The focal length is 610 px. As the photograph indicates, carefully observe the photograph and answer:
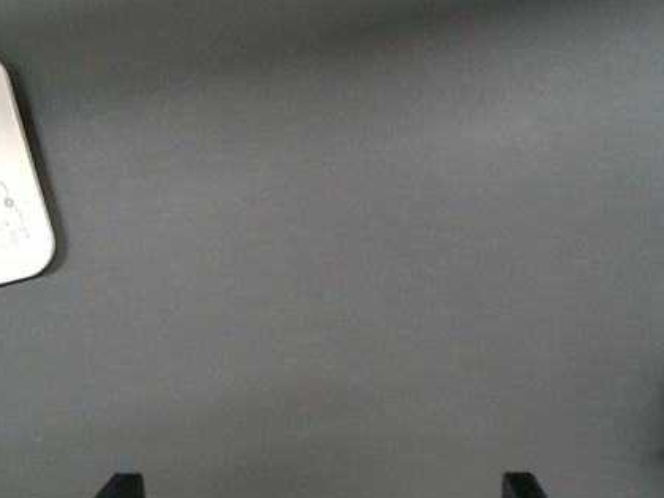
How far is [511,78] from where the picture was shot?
55.5cm

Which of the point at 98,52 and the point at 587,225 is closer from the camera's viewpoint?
the point at 587,225

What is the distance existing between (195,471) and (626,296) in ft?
1.495

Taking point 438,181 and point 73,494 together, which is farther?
point 73,494

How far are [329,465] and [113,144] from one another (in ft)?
1.242

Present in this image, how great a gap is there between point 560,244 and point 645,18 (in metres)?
0.212

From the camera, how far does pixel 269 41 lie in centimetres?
57.7

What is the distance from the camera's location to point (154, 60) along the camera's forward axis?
591 millimetres

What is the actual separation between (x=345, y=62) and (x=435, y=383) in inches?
12.34

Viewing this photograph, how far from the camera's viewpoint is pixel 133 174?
1.972 ft

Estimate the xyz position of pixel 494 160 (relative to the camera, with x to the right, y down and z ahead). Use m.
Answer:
(0.149, -0.081, 0.562)

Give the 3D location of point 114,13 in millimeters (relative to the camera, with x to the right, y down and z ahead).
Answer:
(-205, -222, 592)

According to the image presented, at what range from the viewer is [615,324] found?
559 millimetres

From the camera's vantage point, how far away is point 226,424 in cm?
60.8

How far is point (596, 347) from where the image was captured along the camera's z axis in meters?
0.562

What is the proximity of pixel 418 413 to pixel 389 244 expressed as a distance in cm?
16.7

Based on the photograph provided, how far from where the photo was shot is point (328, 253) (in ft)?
1.918

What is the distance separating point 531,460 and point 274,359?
0.883 ft

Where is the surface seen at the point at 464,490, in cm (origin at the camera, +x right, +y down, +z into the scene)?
(13.0, 23.8, 58.6)

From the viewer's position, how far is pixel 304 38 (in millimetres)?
573

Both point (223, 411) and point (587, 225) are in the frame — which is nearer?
point (587, 225)
